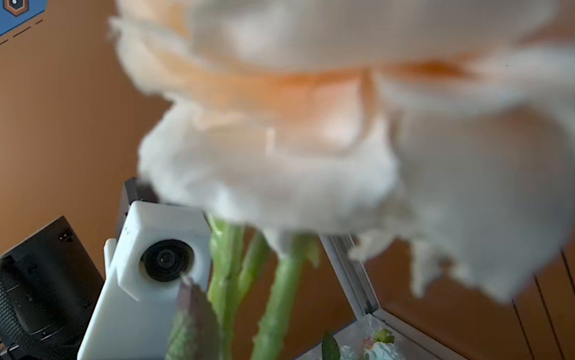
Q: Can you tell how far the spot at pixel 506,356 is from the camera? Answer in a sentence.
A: From the viewpoint of this photo, the spot at pixel 506,356 is 23.5 in away.
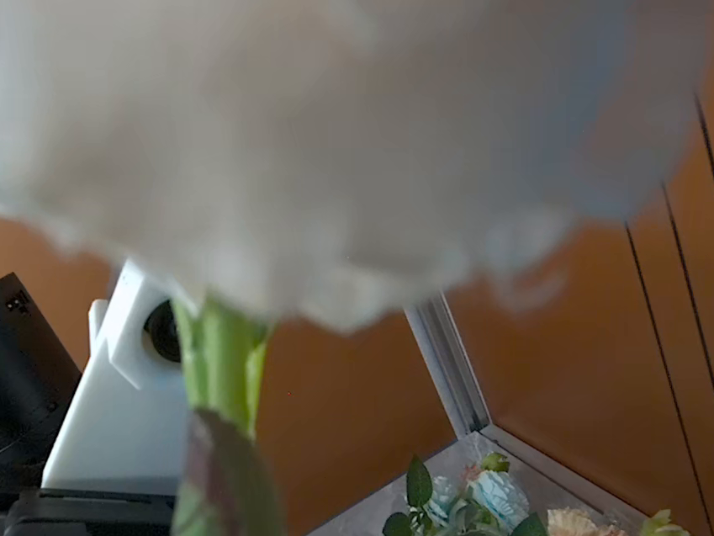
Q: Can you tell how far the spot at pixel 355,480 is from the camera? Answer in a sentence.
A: From the viewpoint of this photo, the spot at pixel 355,480 is 32.4 in away.
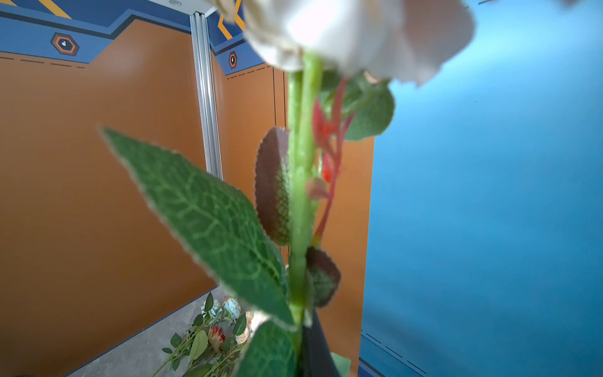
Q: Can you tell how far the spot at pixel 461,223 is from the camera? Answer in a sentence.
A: From the viewpoint of this photo, the spot at pixel 461,223 is 13.1 in away.
